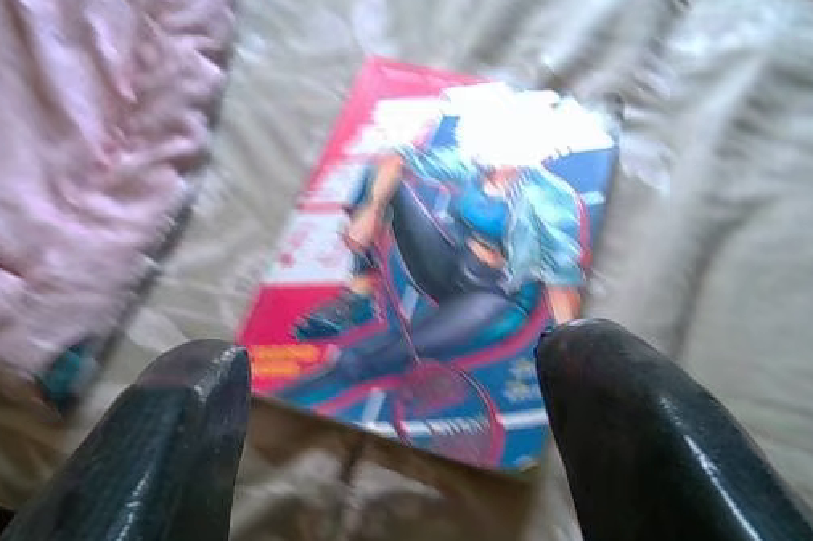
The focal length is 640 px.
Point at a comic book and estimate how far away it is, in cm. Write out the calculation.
Position in the image: (436, 251)
Opposite edges: (290, 221), (578, 295)
Size in pixels = √((578 - 290)² + (295 - 221)²) = 297 px
Physical size ≈ 14.8 cm
Distance from the camera = focal length × physical size / size in pixels = 640 × 14.8 / 297 = 31.9 cm
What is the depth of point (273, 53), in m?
0.384
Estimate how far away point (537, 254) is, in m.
0.308
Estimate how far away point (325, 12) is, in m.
0.396
